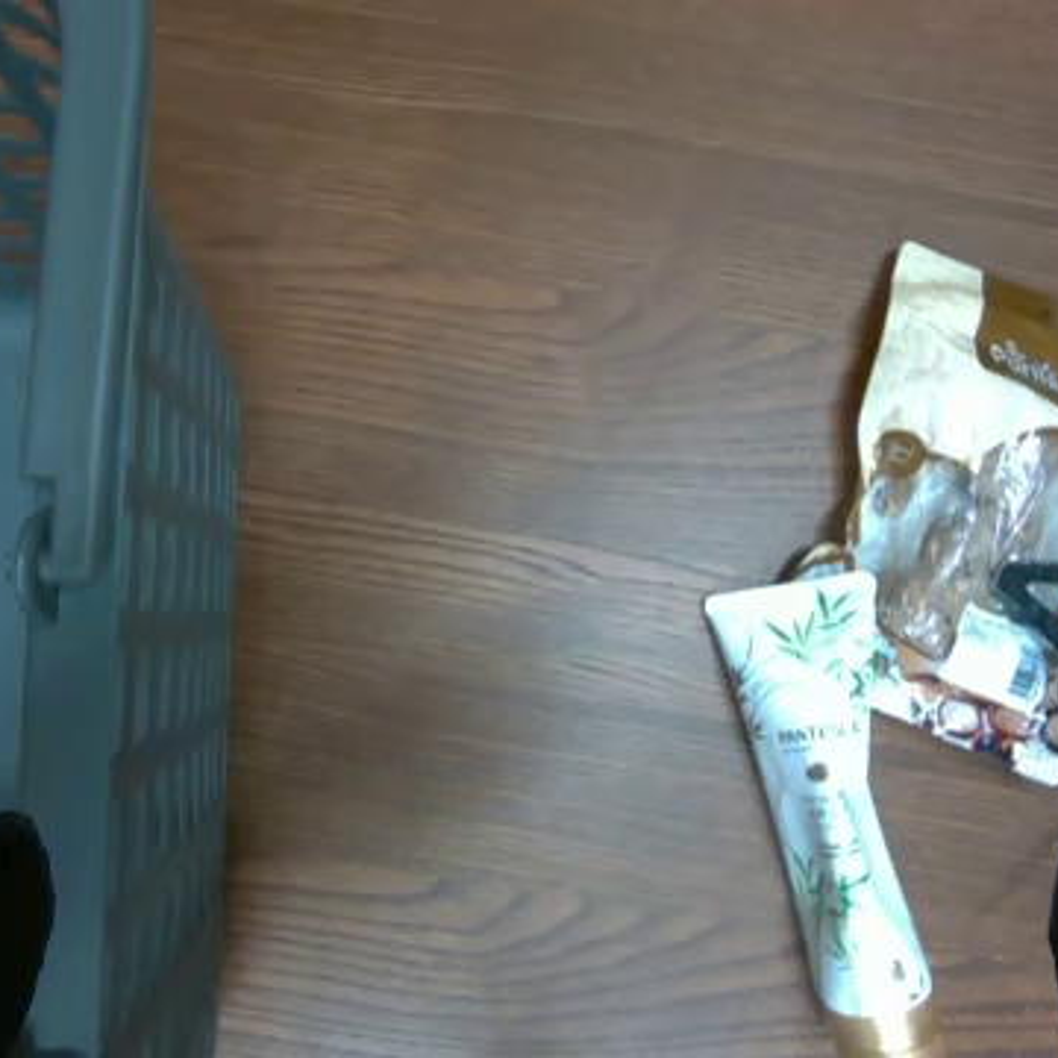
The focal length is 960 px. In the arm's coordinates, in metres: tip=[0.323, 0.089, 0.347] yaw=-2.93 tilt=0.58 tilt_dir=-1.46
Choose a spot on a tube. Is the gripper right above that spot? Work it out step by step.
Tube: at (809, 656)
Going straight down, the gripper lands at: (478, 693)
Error right in the picture ≈ 0.148 m
Error up in the picture ≈ 0.019 m
Picture right, in the arm's axes = (cos(yaw), sin(yaw)) = (cos(-2.93), sin(-2.93)) = (-0.978, -0.210)
Picture up, in the arm's axes = (-sin(yaw), cos(yaw)) = (0.210, -0.978)
Move = error right · picture right + error up · picture up = 0.148 · (-0.978, -0.210) + 0.019 · (0.210, -0.978) = (-0.141, -0.050) m
Goal = tip + move = (0.323, 0.089) + (-0.141, -0.050) = (0.182, 0.039) m
Length of the move = √((-0.141)² + (-0.050)²) = 0.150 m
Lined up (within 0.02 m)? 0.150 ≥ 0.02, so no
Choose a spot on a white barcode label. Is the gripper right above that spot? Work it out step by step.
White barcode label: at (991, 665)
Going straight down, the gripper lands at: (478, 693)
Error right in the picture ≈ 0.232 m
Error up in the picture ≈ 0.016 m
Picture right, in the arm's axes = (cos(yaw), sin(yaw)) = (cos(-2.93), sin(-2.93)) = (-0.978, -0.210)
Picture up, in the arm's axes = (-sin(yaw), cos(yaw)) = (0.210, -0.978)
Move = error right · picture right + error up · picture up = 0.232 · (-0.978, -0.210) + 0.016 · (0.210, -0.978) = (-0.224, -0.064) m
Goal = tip + move = (0.323, 0.089) + (-0.224, -0.064) = (0.099, 0.025) m
Length of the move = √((-0.224)² + (-0.064)²) = 0.233 m
Lined up (within 0.02 m)? 0.233 ≥ 0.02, so no
